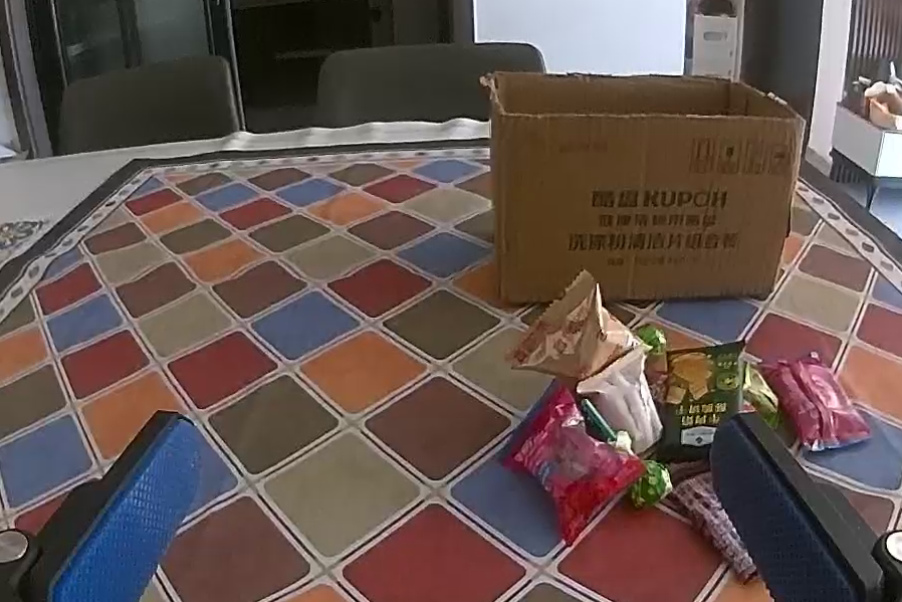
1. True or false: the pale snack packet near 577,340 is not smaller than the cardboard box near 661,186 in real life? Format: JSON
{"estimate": "false"}
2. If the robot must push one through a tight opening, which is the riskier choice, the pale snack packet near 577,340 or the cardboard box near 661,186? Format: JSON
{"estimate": "the cardboard box"}
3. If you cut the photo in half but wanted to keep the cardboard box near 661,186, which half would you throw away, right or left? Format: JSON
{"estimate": "left"}
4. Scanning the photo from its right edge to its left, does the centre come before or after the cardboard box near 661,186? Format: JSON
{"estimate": "after"}
